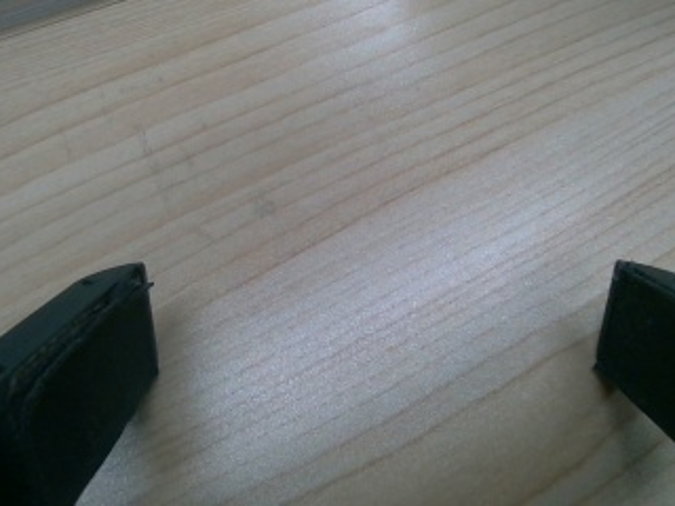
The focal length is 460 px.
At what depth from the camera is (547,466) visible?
88mm

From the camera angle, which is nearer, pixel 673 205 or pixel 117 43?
pixel 673 205

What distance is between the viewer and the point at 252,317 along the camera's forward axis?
0.331 ft

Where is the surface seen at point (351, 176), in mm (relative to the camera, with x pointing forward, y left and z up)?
(117, -3, 20)

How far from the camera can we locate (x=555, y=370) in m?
0.096

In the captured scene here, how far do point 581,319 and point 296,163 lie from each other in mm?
76

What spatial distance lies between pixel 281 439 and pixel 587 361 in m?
0.065

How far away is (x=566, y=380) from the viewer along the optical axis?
0.095m

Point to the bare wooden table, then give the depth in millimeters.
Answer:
(355, 190), 115 millimeters

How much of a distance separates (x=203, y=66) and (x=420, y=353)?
0.334 feet

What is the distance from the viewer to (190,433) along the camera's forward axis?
90 millimetres

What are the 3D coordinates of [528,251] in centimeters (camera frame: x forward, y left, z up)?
(10.8, -4.5, 0.0)

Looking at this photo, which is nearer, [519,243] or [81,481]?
[81,481]

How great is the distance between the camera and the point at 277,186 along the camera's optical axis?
0.379ft

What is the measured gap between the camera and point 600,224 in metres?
0.111

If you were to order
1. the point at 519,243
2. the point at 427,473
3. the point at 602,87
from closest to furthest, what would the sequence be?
the point at 427,473, the point at 519,243, the point at 602,87

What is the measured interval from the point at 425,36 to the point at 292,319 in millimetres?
96

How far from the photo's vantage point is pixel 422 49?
137 millimetres
